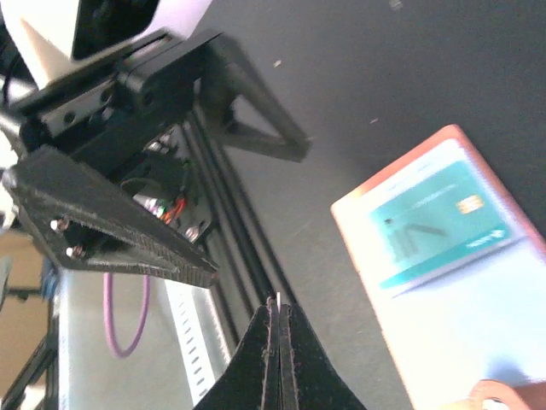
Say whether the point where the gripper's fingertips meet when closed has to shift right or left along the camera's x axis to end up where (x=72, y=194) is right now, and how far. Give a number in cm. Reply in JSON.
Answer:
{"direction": "left", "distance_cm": 7.2}

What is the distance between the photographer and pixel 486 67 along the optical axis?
0.217 metres

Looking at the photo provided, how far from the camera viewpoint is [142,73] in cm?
15.5

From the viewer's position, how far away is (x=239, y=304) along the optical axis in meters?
0.324

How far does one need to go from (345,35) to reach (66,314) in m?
0.704

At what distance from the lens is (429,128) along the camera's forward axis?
23.4cm

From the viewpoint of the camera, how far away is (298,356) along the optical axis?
0.065 m

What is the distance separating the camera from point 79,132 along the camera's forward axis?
0.155 metres

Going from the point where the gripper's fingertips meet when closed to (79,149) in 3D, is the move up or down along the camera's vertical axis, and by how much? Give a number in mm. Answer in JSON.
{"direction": "up", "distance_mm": 59}

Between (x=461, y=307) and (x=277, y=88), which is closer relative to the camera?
(x=461, y=307)

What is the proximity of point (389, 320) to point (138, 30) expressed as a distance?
214 mm

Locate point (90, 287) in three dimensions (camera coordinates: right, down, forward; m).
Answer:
(-0.324, 0.147, 0.601)

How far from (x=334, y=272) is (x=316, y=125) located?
0.135 m

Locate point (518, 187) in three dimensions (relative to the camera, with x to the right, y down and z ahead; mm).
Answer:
(143, -11, 190)

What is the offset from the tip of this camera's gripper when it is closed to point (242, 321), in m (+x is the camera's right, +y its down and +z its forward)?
(-0.028, 0.076, 0.220)

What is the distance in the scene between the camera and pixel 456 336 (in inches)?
7.35

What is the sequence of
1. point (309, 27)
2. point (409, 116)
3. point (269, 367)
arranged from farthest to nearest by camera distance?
point (309, 27), point (409, 116), point (269, 367)

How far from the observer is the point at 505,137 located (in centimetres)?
20.0

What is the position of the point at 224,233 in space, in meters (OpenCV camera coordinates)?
(-0.049, 0.030, 0.364)

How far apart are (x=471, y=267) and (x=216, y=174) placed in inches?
11.39

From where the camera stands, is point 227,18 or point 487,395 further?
point 227,18

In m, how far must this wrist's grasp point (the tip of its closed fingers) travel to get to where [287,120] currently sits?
0.119

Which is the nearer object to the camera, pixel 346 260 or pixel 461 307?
pixel 461 307

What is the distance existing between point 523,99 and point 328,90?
6.05 inches

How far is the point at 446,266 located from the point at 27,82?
0.798 ft

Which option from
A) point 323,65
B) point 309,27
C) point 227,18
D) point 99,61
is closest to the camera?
point 99,61

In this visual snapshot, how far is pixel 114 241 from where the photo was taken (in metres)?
0.152
